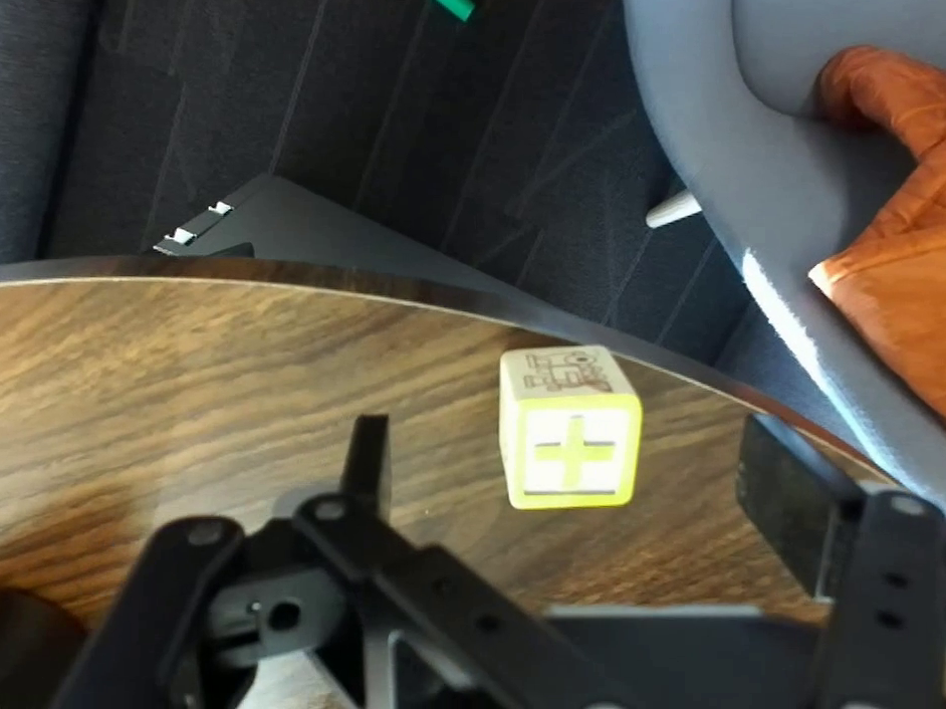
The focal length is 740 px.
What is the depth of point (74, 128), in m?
1.170
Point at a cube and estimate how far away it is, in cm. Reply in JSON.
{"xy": [568, 399], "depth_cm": 16.9}
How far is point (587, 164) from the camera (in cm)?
120.0
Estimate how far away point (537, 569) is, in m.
0.224
